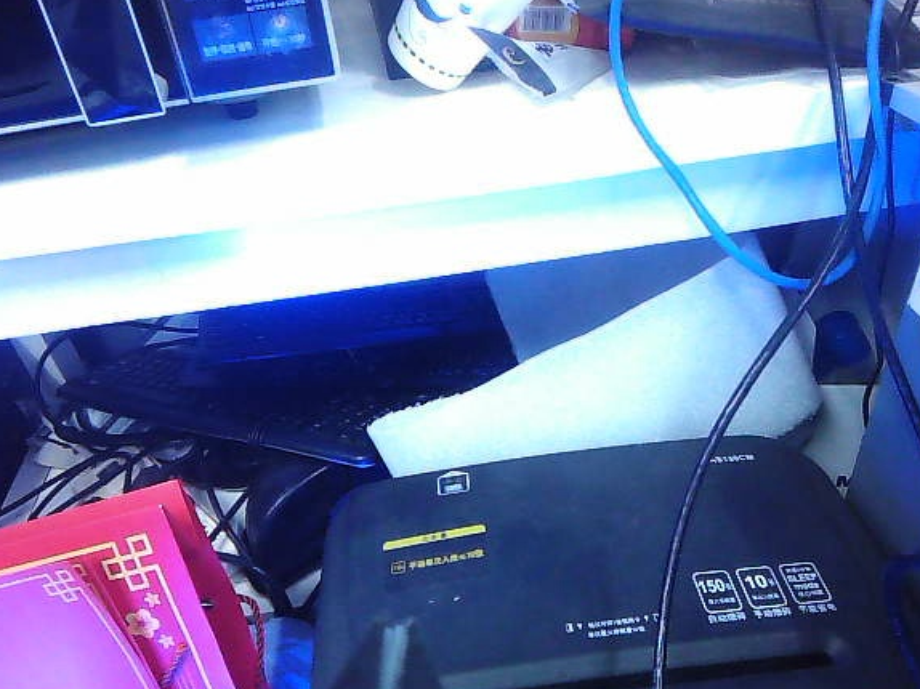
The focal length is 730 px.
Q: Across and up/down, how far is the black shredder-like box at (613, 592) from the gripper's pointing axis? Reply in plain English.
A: Move the gripper 3.6 inches to the right and 10.3 inches down.
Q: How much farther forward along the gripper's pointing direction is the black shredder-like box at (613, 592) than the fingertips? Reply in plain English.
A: Approx. 9.0 inches.
